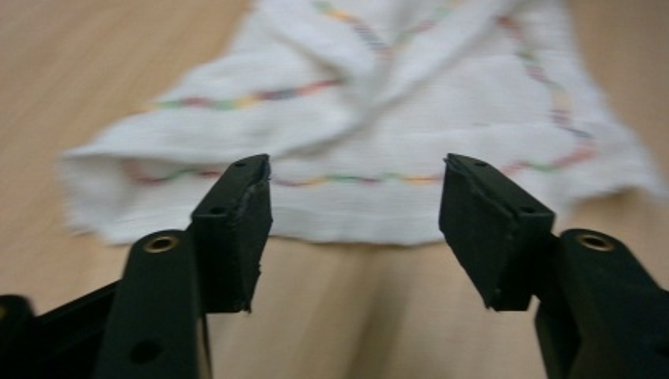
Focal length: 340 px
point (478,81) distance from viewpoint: 0.18 m
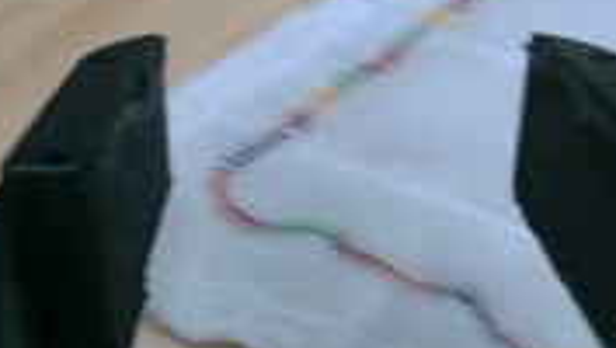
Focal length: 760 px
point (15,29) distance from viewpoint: 0.21 m
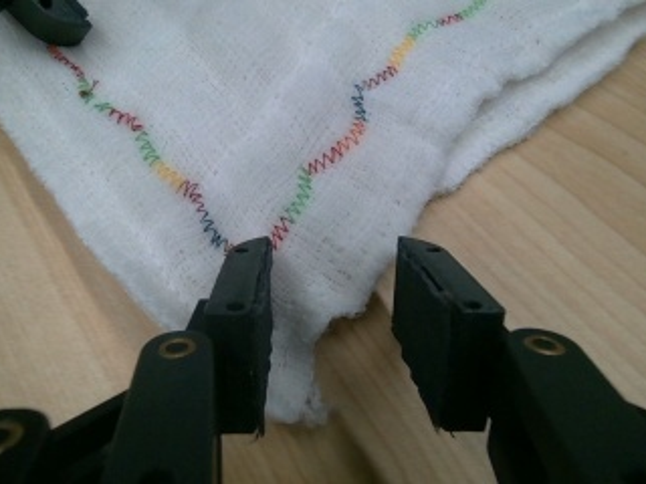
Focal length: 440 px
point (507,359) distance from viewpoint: 0.07 m
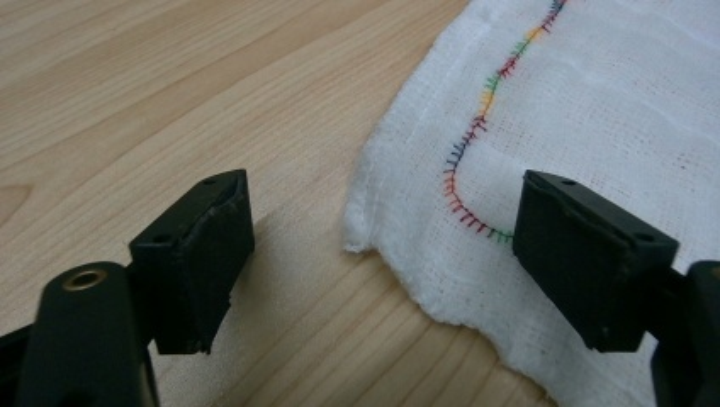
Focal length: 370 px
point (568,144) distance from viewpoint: 0.12 m
